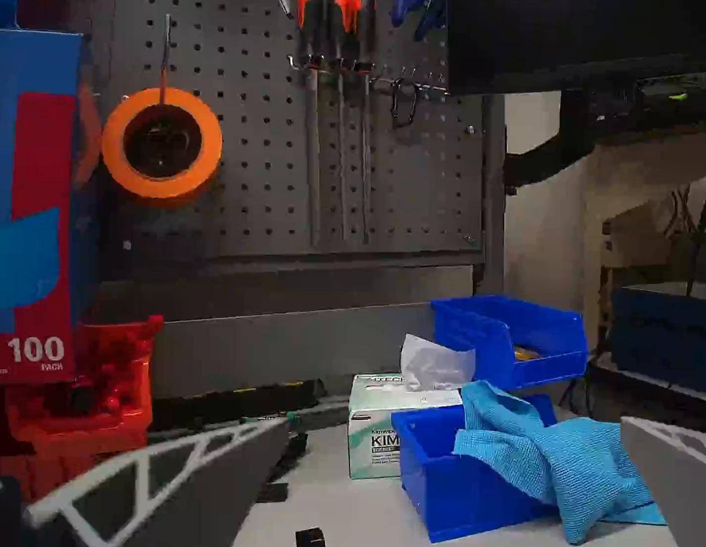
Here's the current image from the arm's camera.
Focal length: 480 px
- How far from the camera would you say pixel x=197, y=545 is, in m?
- 0.080 m
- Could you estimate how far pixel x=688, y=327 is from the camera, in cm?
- 61.2 cm
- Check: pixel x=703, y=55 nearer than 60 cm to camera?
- Yes
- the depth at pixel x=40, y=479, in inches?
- 15.6 in
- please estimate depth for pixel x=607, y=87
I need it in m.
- 0.375 m
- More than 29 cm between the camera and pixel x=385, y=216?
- Yes
